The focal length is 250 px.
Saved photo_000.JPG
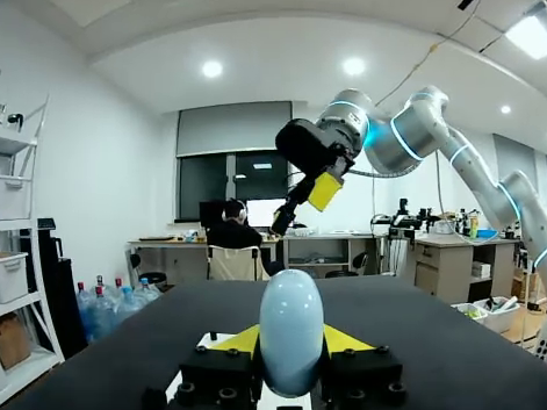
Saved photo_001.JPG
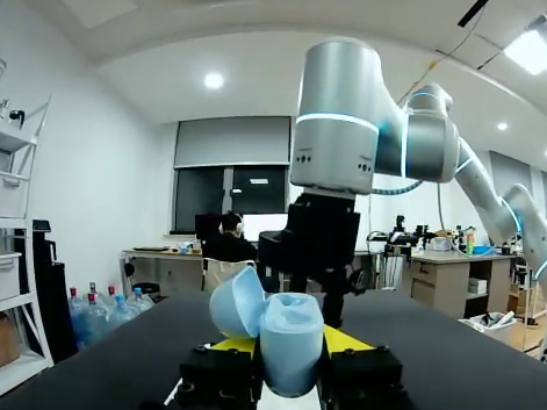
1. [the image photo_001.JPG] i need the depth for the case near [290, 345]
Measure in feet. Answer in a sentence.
The camera is separated from the case near [290, 345] by 0.3 feet.
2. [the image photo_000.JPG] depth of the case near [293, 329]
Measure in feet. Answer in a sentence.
The case near [293, 329] has a depth from the camera of 0.3 feet.
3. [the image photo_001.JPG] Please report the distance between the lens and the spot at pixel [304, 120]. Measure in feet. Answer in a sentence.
Relative to the camera, the spot at pixel [304, 120] sits at a depth of 0.8 feet.
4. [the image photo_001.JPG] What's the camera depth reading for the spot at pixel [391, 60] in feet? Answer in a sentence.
From where the picture was taken, the spot at pixel [391, 60] is about 5.9 feet away.
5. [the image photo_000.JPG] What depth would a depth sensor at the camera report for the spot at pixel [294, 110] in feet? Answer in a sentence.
The depth at the spot at pixel [294, 110] is 9.8 feet.
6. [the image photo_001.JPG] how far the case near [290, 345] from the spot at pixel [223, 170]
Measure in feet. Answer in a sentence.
The Euclidean distance from the case near [290, 345] to the spot at pixel [223, 170] measures 10.5 feet.
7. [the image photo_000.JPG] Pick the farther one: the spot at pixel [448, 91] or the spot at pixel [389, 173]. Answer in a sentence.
For the spot at pixel [448, 91] versus the spot at pixel [389, 173], the deeper object is the spot at pixel [448, 91].
